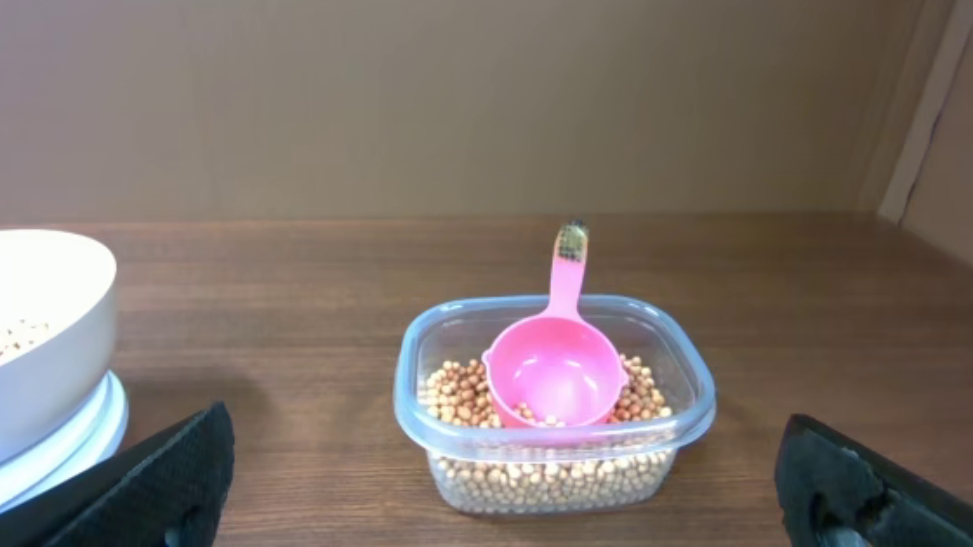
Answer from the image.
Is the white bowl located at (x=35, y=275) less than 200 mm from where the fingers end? No.
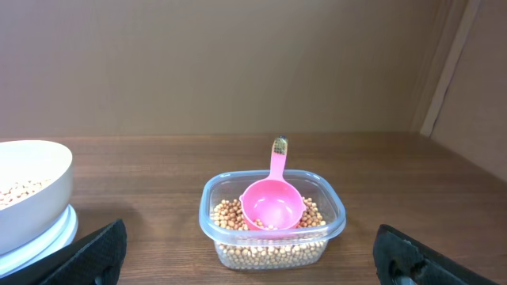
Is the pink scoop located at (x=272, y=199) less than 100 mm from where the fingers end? No.
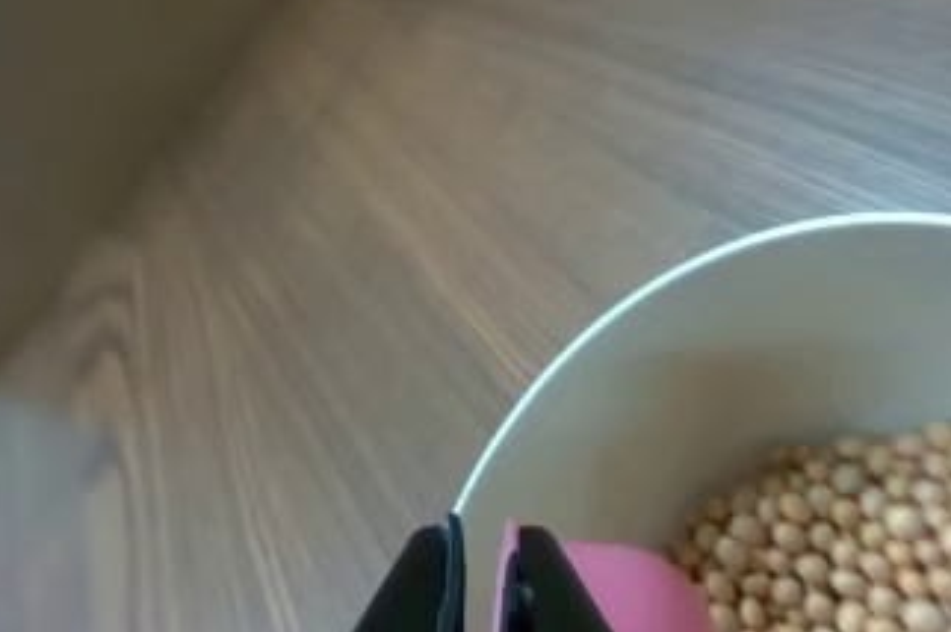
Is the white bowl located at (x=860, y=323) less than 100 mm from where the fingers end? No.
